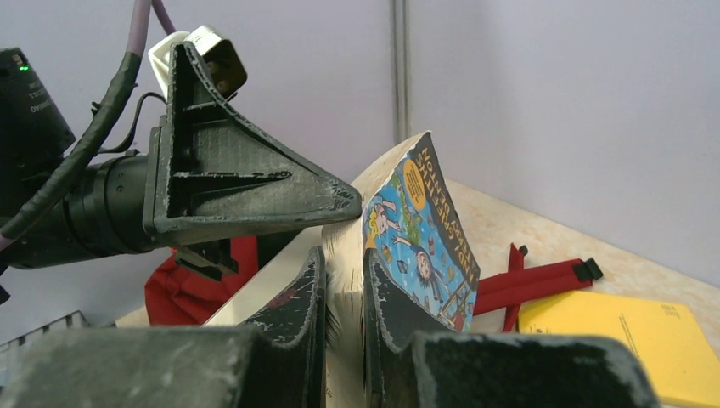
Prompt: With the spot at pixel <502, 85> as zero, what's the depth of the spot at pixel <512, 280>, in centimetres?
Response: -17.6 centimeters

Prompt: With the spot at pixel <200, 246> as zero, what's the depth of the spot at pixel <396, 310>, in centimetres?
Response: -9.2 centimeters

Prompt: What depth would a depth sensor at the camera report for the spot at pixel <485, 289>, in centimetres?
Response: 48.9 centimeters

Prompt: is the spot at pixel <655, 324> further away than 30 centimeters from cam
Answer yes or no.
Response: yes

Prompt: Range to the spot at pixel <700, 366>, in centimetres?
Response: 41.8 centimeters

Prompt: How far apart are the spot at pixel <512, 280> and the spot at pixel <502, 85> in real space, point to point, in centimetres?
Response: 37.1 centimeters

